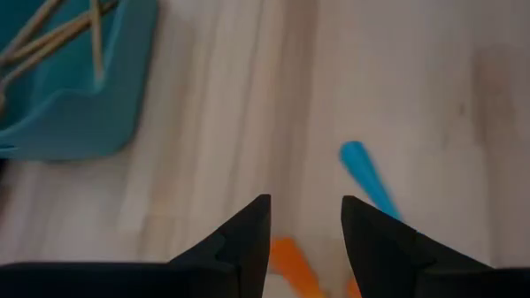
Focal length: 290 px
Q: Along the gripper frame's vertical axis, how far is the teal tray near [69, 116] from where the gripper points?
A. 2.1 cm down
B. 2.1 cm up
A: B.
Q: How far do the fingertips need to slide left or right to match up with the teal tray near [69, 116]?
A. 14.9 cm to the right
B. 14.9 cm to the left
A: B.
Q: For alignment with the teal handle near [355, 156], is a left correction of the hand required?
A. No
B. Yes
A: A.
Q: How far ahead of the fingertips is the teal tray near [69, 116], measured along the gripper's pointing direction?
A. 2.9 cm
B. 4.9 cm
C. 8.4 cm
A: C.
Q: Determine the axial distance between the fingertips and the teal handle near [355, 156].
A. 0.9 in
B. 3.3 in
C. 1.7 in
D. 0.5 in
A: B.
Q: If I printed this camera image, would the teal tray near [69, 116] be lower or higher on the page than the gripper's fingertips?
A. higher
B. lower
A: A.
